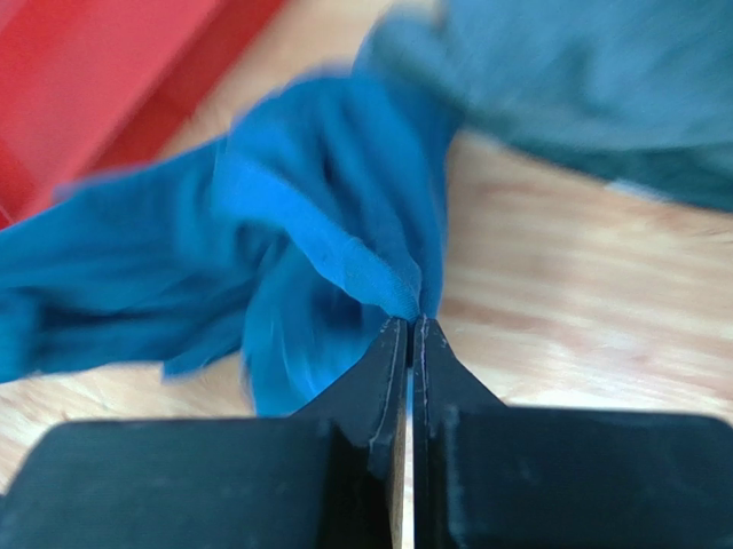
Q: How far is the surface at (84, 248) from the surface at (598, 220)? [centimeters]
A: About 33.6 centimeters.
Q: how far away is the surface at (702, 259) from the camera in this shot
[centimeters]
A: About 32.5 centimeters.
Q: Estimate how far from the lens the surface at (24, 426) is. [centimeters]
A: About 49.4 centimeters.
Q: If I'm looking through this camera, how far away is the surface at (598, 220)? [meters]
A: About 0.348 meters.
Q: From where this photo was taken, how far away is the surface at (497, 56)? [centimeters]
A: About 29.8 centimeters.
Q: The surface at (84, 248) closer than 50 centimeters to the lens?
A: Yes.
